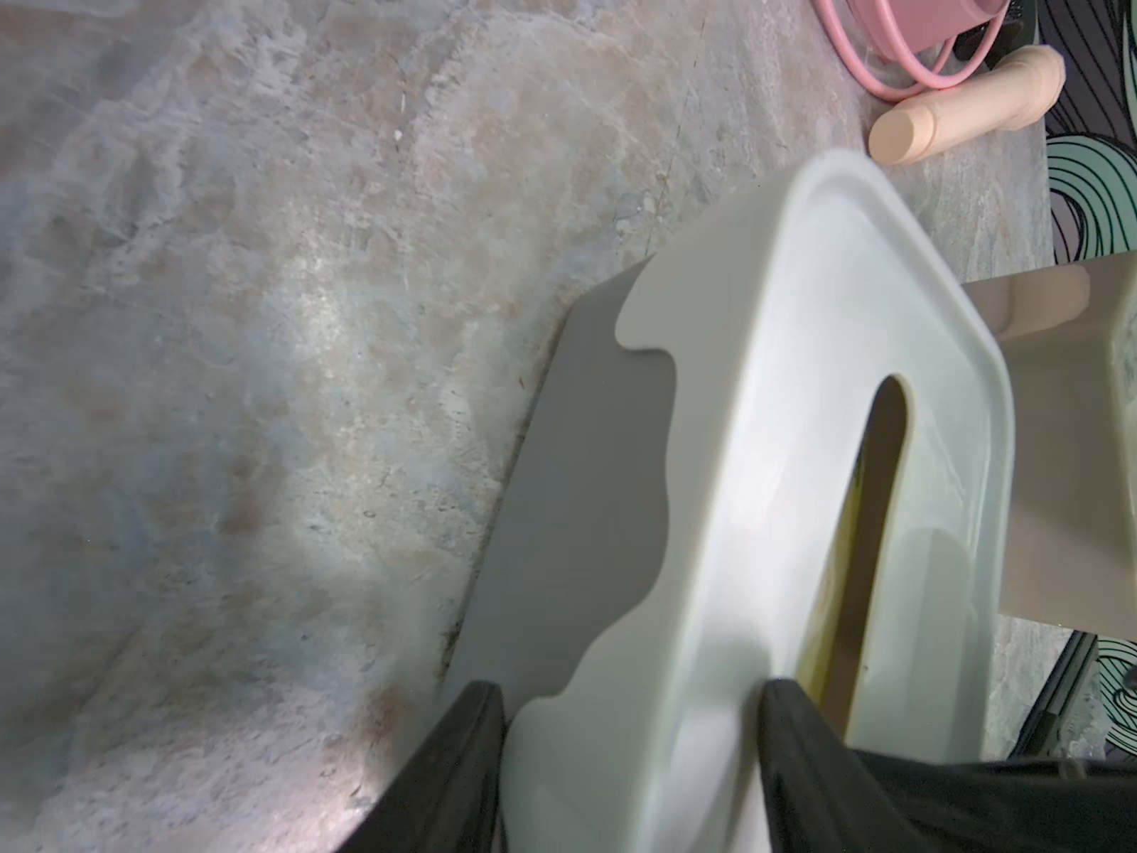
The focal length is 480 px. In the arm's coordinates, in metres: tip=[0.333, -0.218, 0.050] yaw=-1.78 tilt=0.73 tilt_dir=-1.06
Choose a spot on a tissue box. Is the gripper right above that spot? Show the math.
Tissue box: at (841, 309)
Where the gripper would land: (627, 706)
Gap right in the picture ≈ 0.043 m
Gap up in the picture ≈ 0.076 m
Picture right, in the arm's axes = (cos(yaw), sin(yaw)) = (cos(-1.78), sin(-1.78)) = (-0.208, -0.978)
Picture up, in the arm's axes = (-sin(yaw), cos(yaw)) = (0.978, -0.208)
Move = gap right × picture right + gap up × picture up = 0.043 × (-0.208, -0.978) + 0.076 × (0.978, -0.208) = (0.065, -0.058) m
Goal = tip + move = (0.333, -0.218) + (0.065, -0.058) = (0.398, -0.276) m
Distance to move = √(0.065² + (-0.058)²) = 0.087 m
Lined up (within 0.02 m)? 0.087 ≥ 0.02, so no
